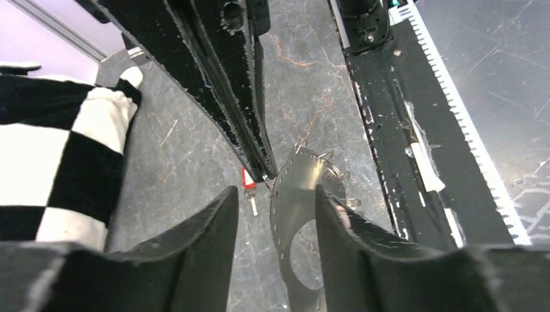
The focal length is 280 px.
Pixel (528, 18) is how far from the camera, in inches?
15.0
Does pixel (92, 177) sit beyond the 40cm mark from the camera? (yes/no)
yes
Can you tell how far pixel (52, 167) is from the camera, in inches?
18.9
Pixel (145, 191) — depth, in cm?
56.8
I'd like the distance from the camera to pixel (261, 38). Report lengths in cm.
59.7
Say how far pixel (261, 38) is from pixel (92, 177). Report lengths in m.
0.437
